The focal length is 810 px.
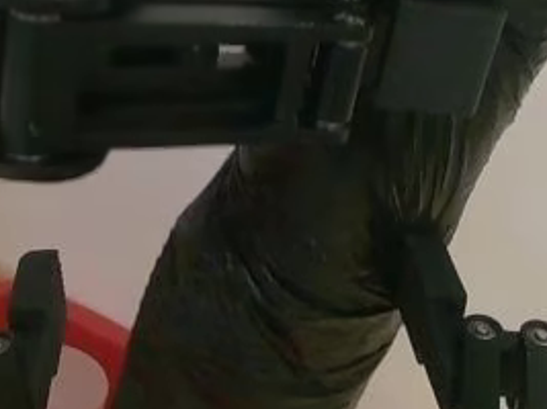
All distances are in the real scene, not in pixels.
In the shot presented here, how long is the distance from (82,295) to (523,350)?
31.0 cm

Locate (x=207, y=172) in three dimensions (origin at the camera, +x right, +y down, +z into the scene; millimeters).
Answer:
(-32, -16, 387)

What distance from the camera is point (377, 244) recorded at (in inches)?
6.80

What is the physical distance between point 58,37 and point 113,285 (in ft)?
1.11

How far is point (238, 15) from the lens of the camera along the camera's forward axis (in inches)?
4.67

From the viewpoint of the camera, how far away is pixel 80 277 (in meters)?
0.42

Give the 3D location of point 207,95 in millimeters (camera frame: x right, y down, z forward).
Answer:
(-10, -17, 124)

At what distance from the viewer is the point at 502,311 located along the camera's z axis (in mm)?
361

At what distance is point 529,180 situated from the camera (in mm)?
339

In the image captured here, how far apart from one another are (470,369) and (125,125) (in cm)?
8.1

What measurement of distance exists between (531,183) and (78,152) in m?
0.27

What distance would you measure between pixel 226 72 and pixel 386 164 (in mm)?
49

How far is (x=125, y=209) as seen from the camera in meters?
0.41

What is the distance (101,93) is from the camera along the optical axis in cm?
10.1

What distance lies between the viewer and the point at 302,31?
0.389 feet

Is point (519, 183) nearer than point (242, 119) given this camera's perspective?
No

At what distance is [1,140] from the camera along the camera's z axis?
0.321 feet

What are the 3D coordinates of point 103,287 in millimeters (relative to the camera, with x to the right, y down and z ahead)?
(-89, 43, 421)
